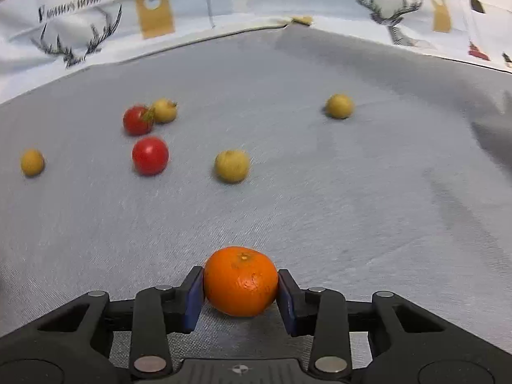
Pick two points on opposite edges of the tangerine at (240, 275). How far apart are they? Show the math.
Actual span ≈ 3.1 cm
Edge pixels: (240, 247), (240, 317)
Span in pixels = 317 - 247 = 70 px
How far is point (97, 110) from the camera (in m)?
0.33
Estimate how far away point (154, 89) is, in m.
0.35
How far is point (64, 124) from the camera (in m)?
0.31
